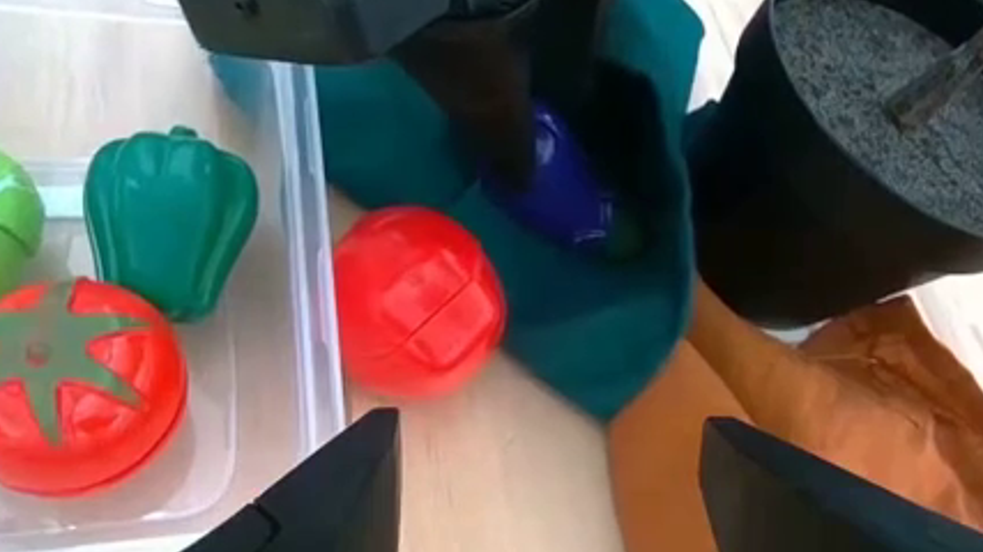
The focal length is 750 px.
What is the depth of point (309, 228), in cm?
18.3
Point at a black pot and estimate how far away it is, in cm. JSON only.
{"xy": [816, 242], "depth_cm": 23.6}
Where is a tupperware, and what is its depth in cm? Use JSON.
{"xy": [3, 40], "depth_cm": 26.3}
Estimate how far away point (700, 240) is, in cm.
27.8
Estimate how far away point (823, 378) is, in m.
0.256
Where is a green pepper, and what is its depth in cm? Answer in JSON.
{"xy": [171, 187], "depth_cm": 20.7}
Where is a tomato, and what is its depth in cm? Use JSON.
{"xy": [70, 378], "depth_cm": 17.2}
